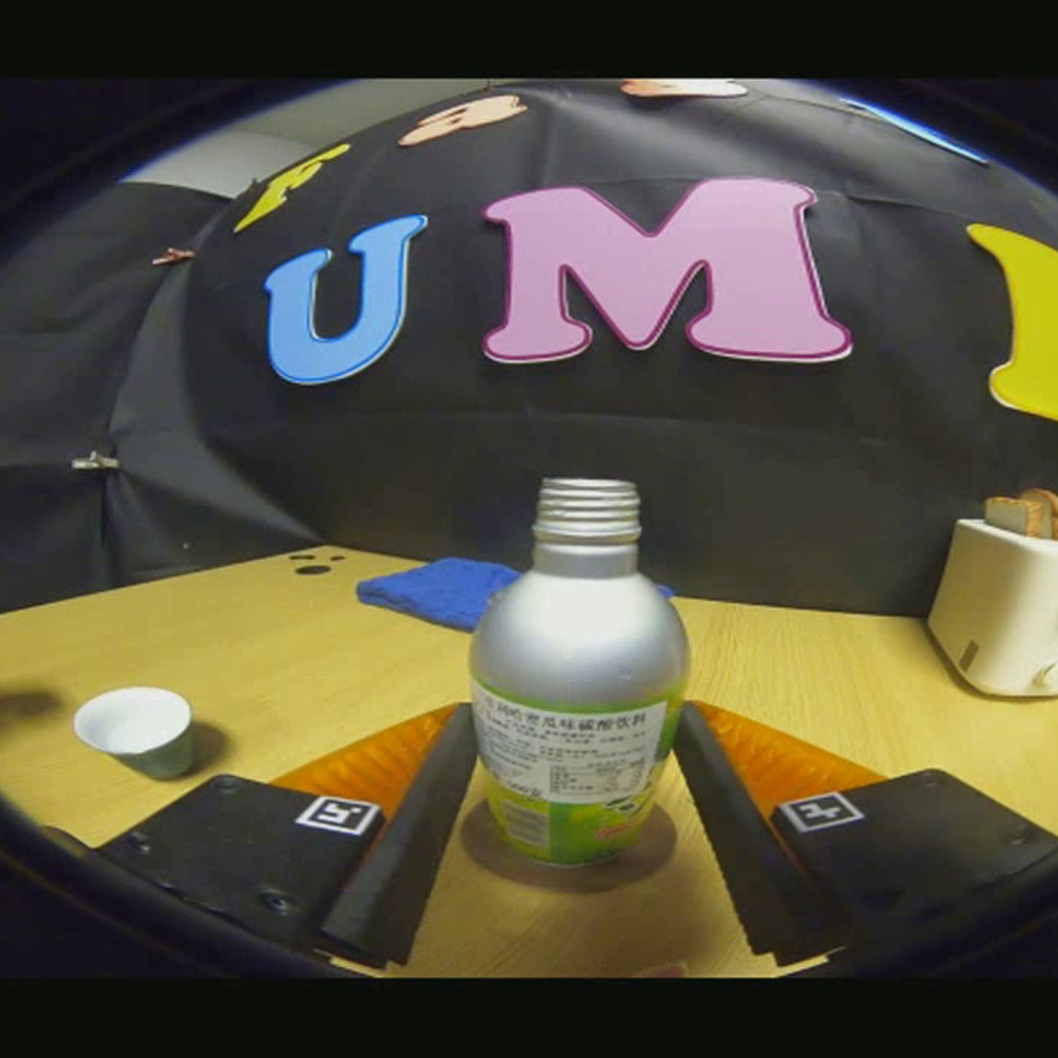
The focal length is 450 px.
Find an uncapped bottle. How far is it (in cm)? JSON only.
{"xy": [581, 691], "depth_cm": 10.5}
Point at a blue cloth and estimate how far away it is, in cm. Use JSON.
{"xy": [434, 588], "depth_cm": 44.0}
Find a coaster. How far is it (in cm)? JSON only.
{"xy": [645, 855], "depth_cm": 14.8}
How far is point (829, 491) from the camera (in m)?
0.385
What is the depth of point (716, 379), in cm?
37.8
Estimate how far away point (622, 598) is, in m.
0.117
